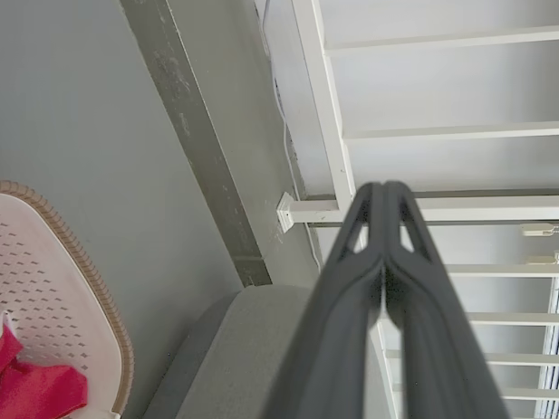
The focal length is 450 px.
camera-nearest of the basket near [69, 284] and pixel [490, 150]: the basket near [69, 284]
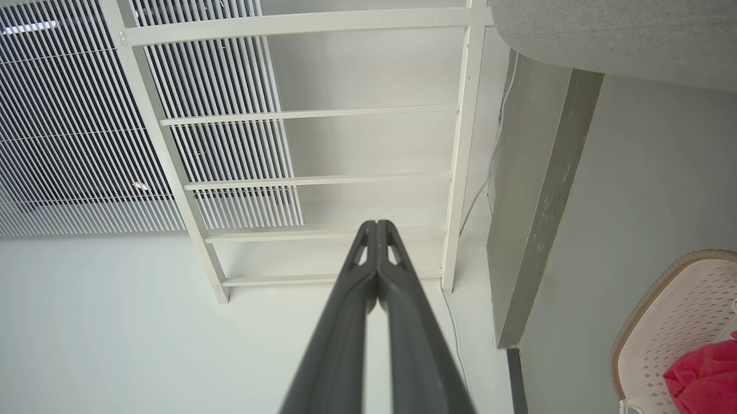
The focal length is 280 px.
camera-nearest of the basket near [679, 310] and pixel [130, 286]: the basket near [679, 310]
